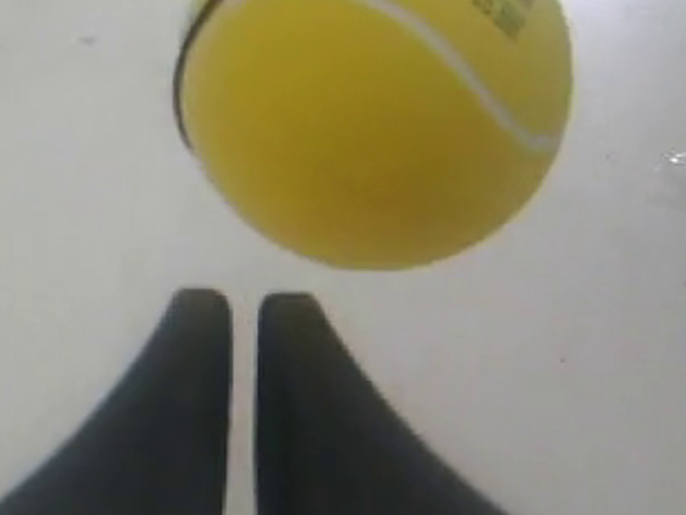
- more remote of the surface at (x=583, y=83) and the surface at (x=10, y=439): surface at (x=583, y=83)
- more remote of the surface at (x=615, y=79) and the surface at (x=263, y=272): surface at (x=615, y=79)
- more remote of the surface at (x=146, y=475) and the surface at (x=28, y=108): surface at (x=28, y=108)
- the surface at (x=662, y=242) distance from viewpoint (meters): 0.321
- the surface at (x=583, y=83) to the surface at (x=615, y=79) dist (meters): 0.012
